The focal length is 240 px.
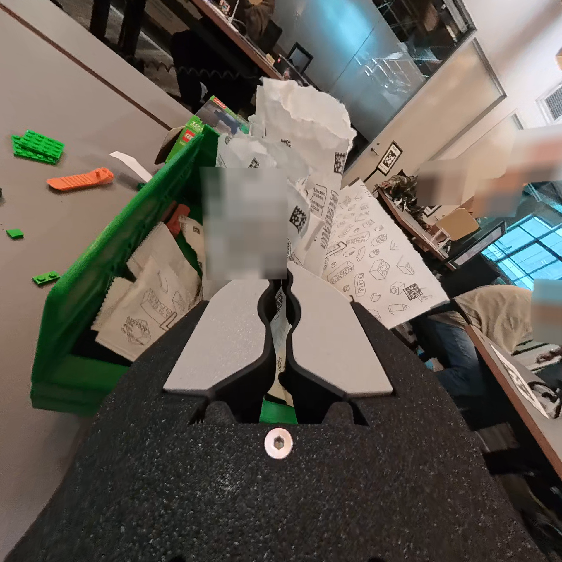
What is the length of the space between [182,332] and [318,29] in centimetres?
407.1

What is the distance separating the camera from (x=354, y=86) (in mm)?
3144

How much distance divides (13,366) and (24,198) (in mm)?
170

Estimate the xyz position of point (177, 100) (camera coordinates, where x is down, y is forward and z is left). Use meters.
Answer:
(-1.561, 2.036, 0.891)

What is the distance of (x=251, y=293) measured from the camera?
99 millimetres

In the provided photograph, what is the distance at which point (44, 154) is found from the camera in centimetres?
26.7

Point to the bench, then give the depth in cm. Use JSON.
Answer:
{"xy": [61, 100], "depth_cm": 34.1}

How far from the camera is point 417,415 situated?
5.8 cm

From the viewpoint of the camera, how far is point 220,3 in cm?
136.6

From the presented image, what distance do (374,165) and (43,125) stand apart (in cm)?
431.5

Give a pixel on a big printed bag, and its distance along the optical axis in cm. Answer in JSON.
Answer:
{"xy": [374, 252], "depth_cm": 22.4}

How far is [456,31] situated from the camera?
2787mm

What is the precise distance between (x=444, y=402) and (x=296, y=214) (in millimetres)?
102

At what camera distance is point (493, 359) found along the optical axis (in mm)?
1060

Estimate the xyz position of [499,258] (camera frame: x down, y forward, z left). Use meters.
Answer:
(-0.475, 4.878, -4.514)

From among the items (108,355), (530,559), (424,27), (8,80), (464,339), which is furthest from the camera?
(424,27)

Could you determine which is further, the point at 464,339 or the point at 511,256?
the point at 511,256

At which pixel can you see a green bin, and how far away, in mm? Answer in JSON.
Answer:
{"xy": [100, 264], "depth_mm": 126}

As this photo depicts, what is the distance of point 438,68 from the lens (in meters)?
2.939

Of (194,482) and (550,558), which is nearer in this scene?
(194,482)

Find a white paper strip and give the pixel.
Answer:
(280, 322)
